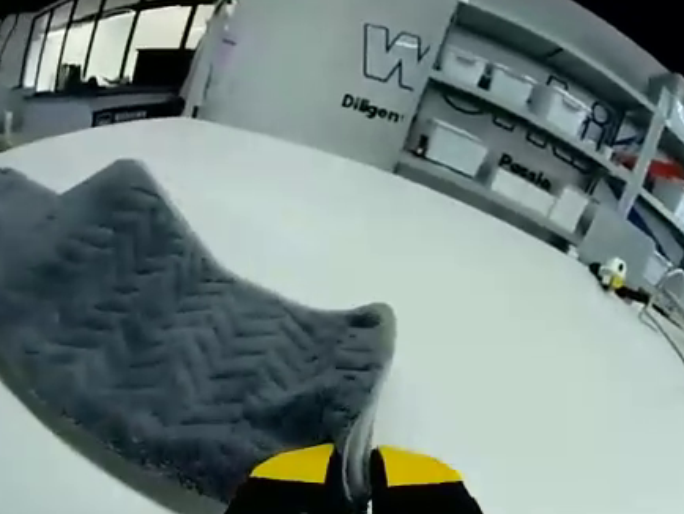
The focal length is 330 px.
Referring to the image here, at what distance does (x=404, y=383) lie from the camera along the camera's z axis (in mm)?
215

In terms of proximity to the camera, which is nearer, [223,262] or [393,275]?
[223,262]

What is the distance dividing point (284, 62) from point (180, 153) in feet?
7.249

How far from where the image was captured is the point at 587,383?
277 millimetres

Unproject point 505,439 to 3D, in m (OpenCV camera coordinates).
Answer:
(0.115, 0.124, 0.188)

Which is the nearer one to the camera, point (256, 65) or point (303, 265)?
point (303, 265)

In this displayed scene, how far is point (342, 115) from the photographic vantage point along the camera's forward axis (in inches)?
97.44

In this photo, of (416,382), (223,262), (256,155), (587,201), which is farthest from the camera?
(587,201)

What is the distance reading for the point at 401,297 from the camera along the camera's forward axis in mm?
323

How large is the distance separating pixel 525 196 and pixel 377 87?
1.348 metres

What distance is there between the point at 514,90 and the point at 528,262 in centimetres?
166.2

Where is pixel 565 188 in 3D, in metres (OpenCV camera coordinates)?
(1.504, -0.513, 1.880)

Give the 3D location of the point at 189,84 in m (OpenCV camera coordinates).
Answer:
(-1.151, -1.354, 2.124)

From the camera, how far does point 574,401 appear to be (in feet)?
0.804

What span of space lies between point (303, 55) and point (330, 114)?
1.795 ft

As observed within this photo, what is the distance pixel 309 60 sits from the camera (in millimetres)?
2305

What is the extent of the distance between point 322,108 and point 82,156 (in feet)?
7.424

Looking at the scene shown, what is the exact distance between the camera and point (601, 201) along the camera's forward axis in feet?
6.891

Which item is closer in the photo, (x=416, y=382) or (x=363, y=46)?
(x=416, y=382)

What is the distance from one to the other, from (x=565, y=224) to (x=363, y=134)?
1645 millimetres

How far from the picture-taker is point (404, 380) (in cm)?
21.8

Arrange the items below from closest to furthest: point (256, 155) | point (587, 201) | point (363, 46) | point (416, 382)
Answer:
1. point (416, 382)
2. point (256, 155)
3. point (587, 201)
4. point (363, 46)

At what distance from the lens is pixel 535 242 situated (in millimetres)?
836
